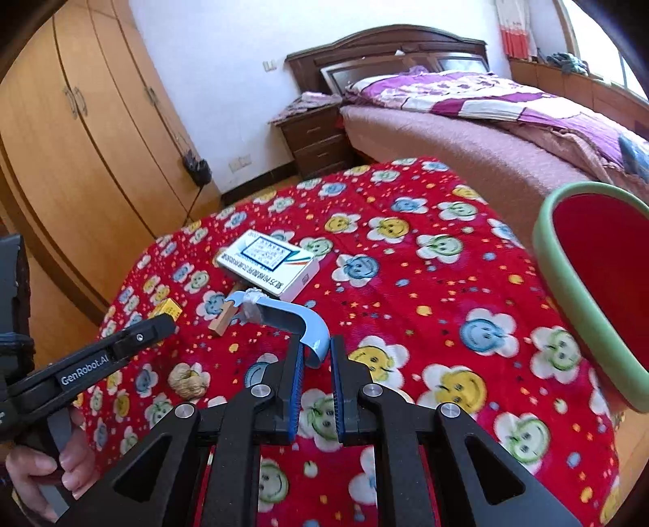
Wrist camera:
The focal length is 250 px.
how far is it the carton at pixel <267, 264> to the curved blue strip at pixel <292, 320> 8.9 centimetres
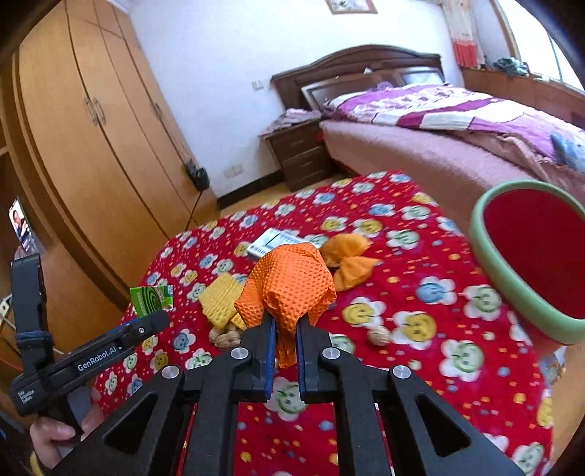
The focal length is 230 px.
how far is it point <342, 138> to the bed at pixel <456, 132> 75.8 centimetres
